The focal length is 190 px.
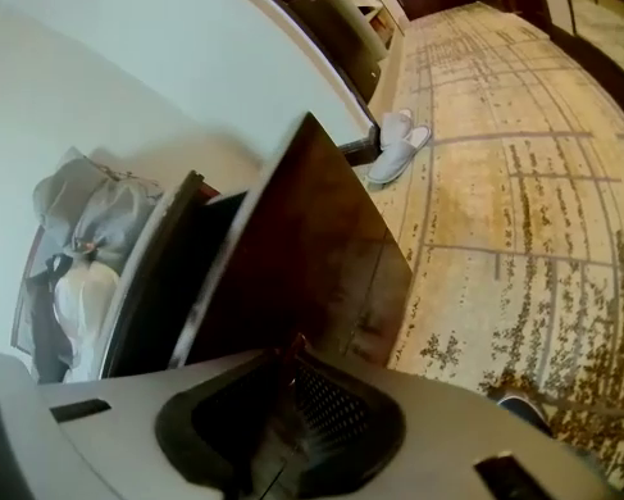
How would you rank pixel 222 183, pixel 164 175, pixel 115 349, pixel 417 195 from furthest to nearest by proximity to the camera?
pixel 222 183 > pixel 164 175 > pixel 417 195 > pixel 115 349

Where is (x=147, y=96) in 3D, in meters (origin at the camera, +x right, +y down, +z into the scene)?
(-0.746, -0.743, 0.582)

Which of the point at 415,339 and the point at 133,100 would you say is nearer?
the point at 415,339

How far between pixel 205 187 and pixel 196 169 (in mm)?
656

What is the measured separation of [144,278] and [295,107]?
698mm

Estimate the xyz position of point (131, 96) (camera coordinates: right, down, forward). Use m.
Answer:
(-0.802, -0.726, 0.525)

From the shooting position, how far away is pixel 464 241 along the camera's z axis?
0.40 m

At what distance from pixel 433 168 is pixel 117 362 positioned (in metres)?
0.89

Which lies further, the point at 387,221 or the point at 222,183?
the point at 222,183

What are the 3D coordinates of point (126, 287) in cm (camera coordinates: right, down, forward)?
(-31.5, 6.6, 24.2)

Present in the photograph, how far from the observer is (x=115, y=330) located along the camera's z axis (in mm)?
219

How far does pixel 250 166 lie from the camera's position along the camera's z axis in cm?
102.2

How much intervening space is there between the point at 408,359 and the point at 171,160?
112.5 centimetres

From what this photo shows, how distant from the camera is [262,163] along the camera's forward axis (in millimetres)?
983

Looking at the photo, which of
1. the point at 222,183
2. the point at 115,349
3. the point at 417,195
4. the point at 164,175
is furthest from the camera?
the point at 222,183

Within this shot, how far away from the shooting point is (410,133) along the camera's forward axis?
1.970 ft

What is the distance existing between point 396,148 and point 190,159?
890 millimetres

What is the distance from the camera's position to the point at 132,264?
262 mm

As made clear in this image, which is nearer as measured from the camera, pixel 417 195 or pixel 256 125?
pixel 417 195

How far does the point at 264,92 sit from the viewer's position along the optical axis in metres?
0.57

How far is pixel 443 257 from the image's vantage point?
414 millimetres

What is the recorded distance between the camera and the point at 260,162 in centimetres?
97.5

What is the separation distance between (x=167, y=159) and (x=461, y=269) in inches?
44.75
